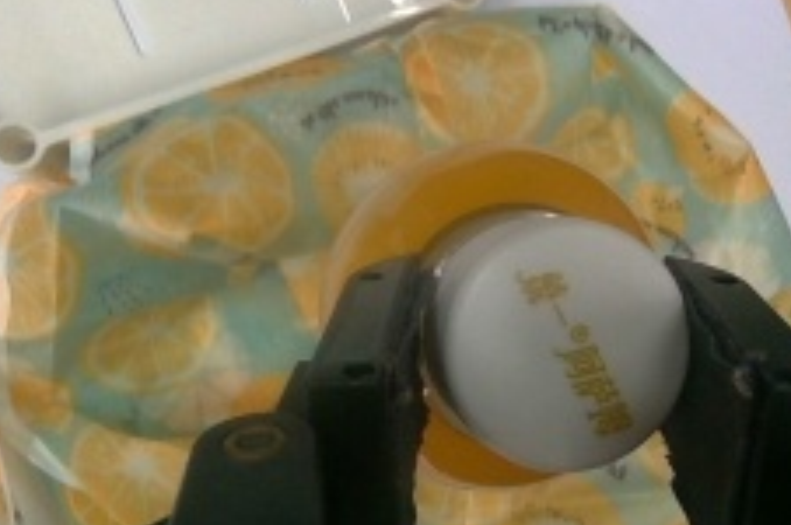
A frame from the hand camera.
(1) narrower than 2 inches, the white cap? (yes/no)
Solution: yes
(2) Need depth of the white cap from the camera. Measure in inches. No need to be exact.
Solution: ~4 inches
